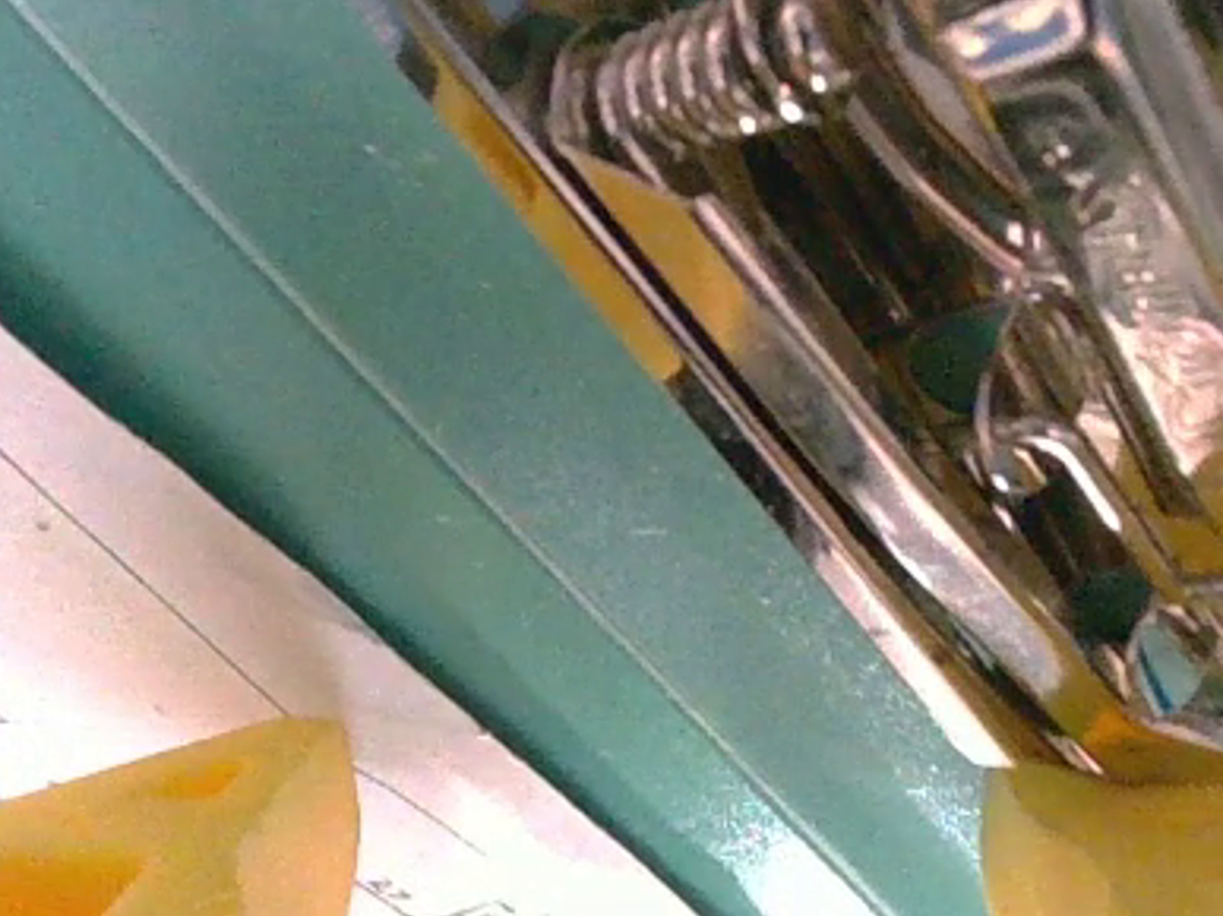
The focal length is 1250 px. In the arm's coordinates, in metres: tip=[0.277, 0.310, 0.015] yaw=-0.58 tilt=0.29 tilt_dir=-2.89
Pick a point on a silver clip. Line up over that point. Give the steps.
Silver clip: at (984, 210)
Spot straight below the gripper: (685, 748)
Error right in the image ≈ 0.014 m
Error up in the image ≈ 0.053 m
Image right, in the arm's axes = (cos(yaw), sin(yaw)) = (cos(-0.58), sin(-0.58)) = (0.836, -0.548)
Image up, in the arm's axes = (-sin(yaw), cos(yaw)) = (0.548, 0.836)
Move = error right · image right + error up · image up = 0.014 · (0.836, -0.548) + 0.053 · (0.548, 0.836) = (0.041, 0.037) m
Goal = tip + move = (0.277, 0.310) + (0.041, 0.037) = (0.318, 0.347) m
Length of the move = √(0.041² + 0.037²) = 0.055 m
Lined up already (within 0.02 m)? 0.055 ≥ 0.02, so no
